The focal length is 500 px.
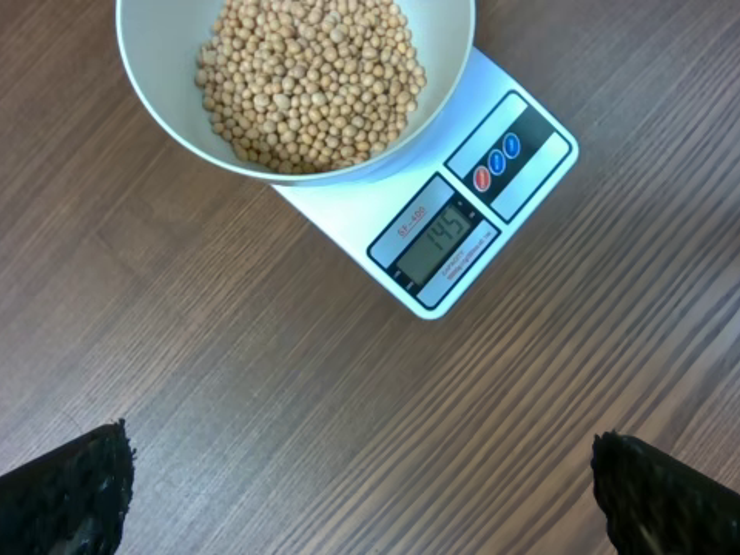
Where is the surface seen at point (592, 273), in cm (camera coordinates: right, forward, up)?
(14.4, 32.1, 0.2)

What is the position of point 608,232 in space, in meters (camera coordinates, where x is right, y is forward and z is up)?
(0.156, 0.323, 0.030)

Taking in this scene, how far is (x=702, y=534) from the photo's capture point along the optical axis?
69 mm

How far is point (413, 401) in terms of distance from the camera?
313mm

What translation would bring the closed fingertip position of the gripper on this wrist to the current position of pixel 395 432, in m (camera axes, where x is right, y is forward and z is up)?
(0.016, 0.216, -0.063)

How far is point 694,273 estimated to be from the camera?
32.0cm

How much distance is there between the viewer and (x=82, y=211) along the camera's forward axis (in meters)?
0.33

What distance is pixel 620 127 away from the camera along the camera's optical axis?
331 mm

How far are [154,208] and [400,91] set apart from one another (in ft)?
0.57

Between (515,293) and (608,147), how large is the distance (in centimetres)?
11.7

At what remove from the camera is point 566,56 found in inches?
13.26

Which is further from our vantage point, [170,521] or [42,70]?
[42,70]

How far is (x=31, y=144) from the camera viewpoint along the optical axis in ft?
1.09

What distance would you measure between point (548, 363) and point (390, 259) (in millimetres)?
120

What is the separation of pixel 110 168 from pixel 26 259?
7.9 centimetres

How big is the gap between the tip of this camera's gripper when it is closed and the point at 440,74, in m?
0.22

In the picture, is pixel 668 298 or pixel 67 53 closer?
pixel 668 298

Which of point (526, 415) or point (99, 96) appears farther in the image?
point (99, 96)

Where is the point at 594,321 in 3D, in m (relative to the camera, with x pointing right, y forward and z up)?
(0.144, 0.317, -0.028)

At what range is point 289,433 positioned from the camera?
1.022 feet

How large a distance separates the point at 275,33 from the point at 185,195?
11.8 centimetres

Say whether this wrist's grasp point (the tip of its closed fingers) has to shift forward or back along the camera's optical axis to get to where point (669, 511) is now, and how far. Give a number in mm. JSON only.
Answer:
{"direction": "back", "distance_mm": 20}

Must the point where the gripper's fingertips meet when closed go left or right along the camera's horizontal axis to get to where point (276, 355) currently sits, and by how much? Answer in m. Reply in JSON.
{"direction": "left", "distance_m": 0.059}

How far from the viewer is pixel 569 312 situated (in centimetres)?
31.8

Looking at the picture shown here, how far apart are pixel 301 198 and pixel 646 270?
0.741ft
